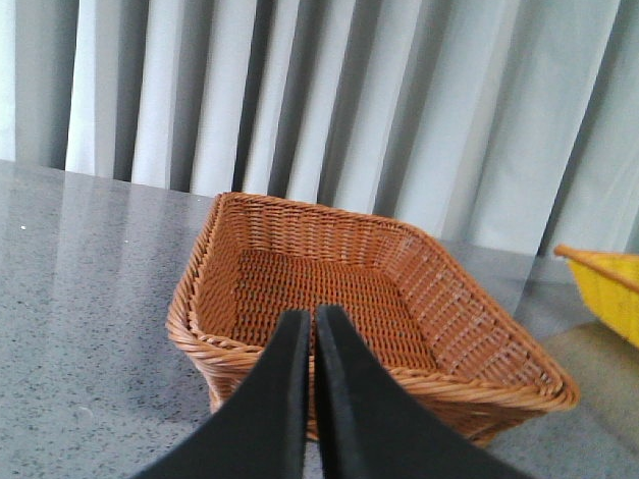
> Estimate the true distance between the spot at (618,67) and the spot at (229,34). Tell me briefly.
Roughly 54.7 cm.
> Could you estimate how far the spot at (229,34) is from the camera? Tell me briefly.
Approximately 67.2 cm.
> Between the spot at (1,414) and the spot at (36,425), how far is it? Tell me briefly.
Best guess: 2.0 cm.
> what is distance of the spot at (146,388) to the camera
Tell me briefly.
It's 31.1 cm away.
